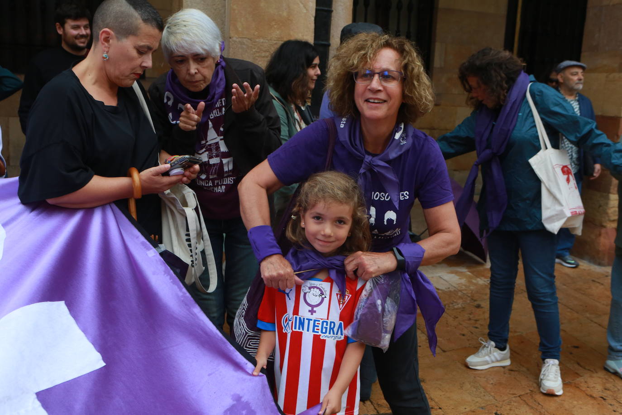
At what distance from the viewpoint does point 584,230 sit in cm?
614

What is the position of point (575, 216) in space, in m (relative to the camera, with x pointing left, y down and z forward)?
(-1.58, 0.06, 3.63)

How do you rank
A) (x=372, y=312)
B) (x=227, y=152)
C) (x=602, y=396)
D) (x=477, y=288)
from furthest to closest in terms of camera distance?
(x=477, y=288), (x=602, y=396), (x=227, y=152), (x=372, y=312)

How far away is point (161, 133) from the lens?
2.72 meters

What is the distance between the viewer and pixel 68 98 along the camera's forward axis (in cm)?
220

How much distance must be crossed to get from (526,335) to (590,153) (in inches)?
58.9

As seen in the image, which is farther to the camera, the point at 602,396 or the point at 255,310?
the point at 602,396

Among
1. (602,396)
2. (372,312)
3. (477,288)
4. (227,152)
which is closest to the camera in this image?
(372,312)

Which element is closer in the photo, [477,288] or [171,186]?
[171,186]

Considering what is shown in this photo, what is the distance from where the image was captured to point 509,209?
11.9 ft

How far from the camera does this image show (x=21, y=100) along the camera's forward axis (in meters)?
4.24

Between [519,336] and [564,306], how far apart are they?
855mm

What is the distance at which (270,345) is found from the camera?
2.28 meters

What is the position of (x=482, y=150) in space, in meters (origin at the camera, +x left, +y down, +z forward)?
(-1.05, -0.35, 3.71)

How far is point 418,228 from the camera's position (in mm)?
6988

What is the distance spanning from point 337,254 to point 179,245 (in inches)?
29.7

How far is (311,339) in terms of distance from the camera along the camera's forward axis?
7.22 ft

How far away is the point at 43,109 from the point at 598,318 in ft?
14.2

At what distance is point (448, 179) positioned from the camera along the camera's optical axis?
2.36m

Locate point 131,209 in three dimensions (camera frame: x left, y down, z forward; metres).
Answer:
(0.71, 0.01, 2.39)

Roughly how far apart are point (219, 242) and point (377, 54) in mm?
1346

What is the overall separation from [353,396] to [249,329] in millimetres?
470

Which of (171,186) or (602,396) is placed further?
(602,396)
